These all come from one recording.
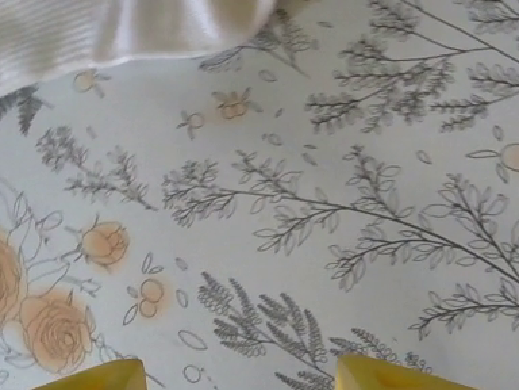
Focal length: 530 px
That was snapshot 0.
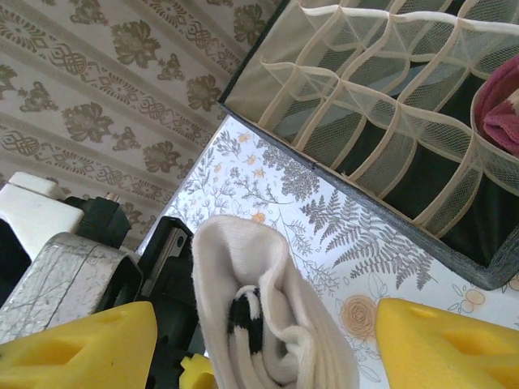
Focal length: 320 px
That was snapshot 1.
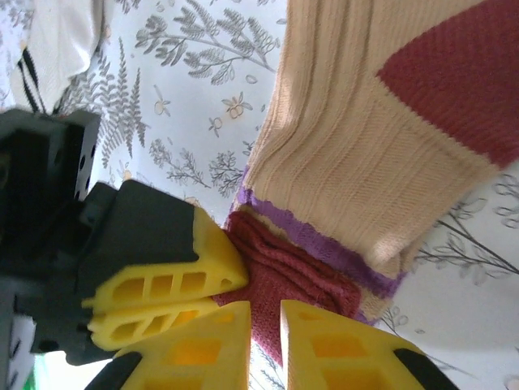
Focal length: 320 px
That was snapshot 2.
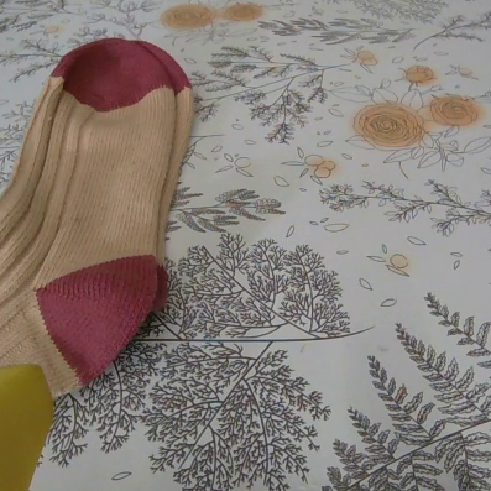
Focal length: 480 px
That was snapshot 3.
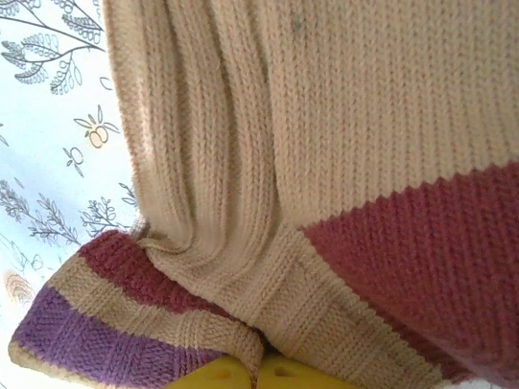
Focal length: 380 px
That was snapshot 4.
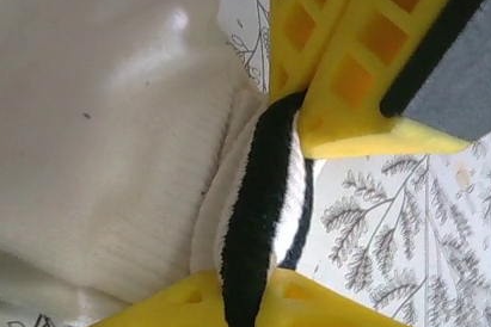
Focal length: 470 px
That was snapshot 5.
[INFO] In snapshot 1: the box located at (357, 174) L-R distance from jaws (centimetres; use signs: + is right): 8
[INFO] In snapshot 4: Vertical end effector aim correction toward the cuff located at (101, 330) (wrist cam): up
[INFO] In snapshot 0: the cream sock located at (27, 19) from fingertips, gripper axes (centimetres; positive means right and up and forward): -9, 4, 16
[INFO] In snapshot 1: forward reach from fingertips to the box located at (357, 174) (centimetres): 17
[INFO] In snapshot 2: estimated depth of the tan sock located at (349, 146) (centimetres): 12
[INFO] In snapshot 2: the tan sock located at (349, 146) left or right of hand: right
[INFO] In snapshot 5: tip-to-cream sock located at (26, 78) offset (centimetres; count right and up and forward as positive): -5, 4, 3
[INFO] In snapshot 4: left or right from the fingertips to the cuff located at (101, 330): left
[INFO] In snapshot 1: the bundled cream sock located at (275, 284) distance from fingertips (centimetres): 1
